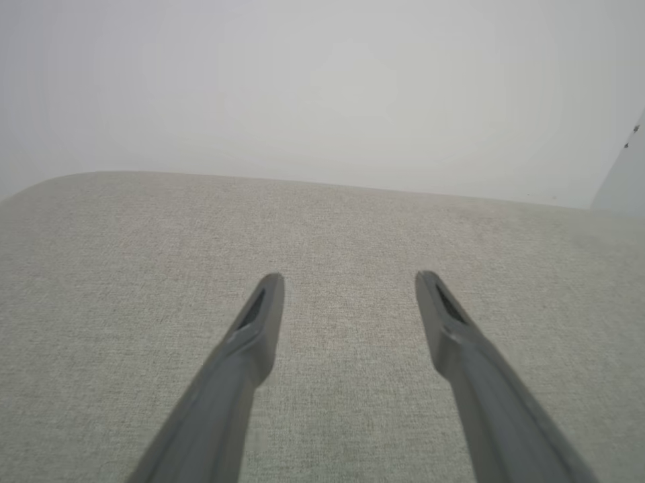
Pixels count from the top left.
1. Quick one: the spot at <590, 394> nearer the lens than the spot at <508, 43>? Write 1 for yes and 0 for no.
1
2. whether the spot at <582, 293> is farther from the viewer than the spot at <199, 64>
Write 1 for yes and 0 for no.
0
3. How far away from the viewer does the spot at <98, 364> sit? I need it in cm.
Approx. 21.9cm
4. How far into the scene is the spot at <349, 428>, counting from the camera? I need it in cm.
Approx. 19.3cm
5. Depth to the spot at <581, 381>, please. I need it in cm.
Approx. 22.2cm
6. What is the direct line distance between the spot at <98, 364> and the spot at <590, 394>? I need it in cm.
Approx. 33.1cm
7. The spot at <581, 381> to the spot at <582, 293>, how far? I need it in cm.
Approx. 10.9cm
